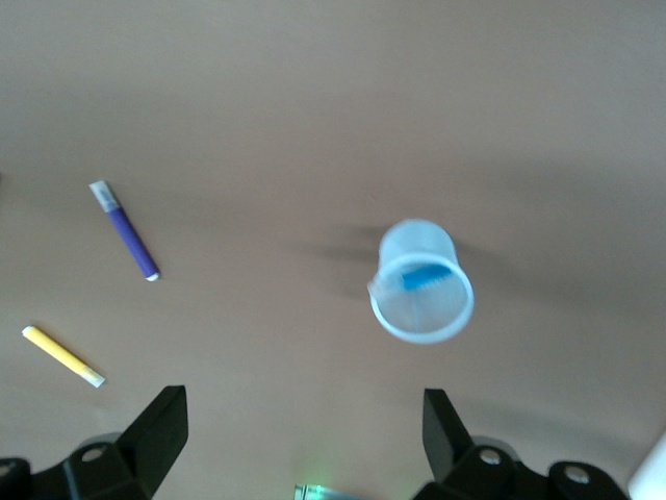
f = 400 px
Need depth of pixel <154, 334> from the camera. Roughly 55 cm.
What's the distance from my viewpoint to pixel <30, 57>? Roughly 42 cm.
How far does pixel <435, 431> lie from the point of view of this shot? Roughly 13 cm.
Quick one: depth of pixel <343, 405>? Roughly 55 cm.
Give me the direct distance from pixel <526, 401> to pixel <57, 63>. Roughly 66 cm.
How far off is pixel <606, 222> from whoever took this picture? Roughly 40 cm.
